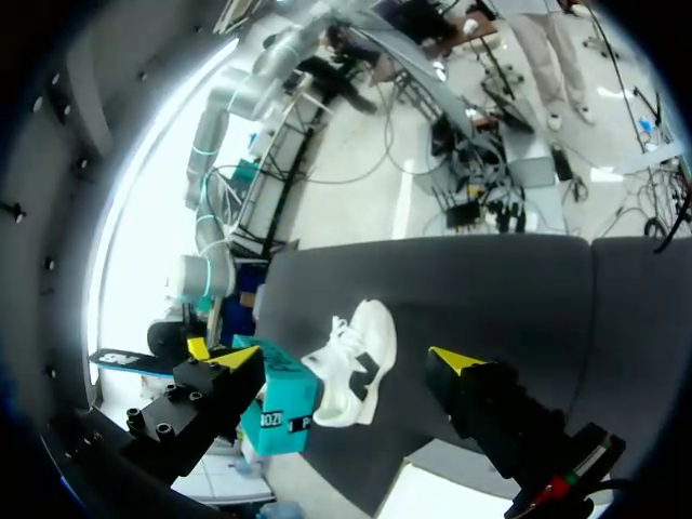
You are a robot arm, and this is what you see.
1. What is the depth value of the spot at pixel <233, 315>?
Its depth is about 2593 mm.
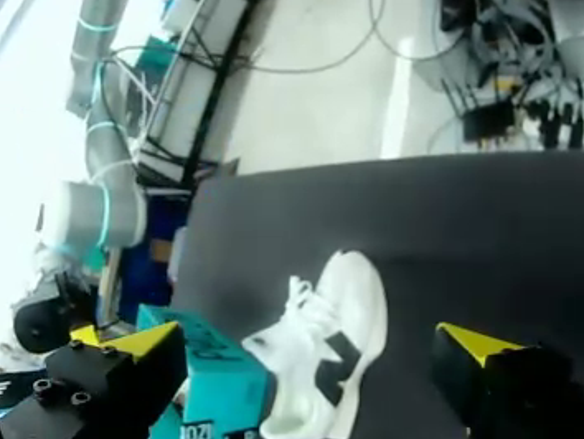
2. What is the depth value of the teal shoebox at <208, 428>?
Its depth is about 535 mm.
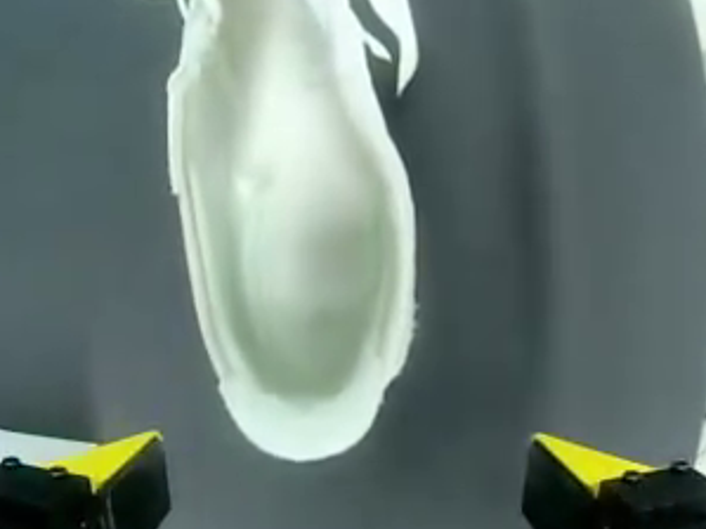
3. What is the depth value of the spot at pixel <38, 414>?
Its depth is about 243 mm.
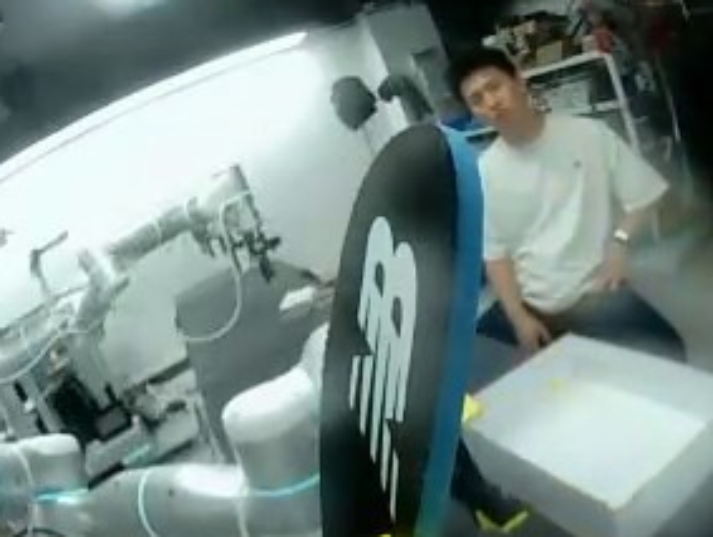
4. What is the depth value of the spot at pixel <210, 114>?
Its depth is about 4661 mm.
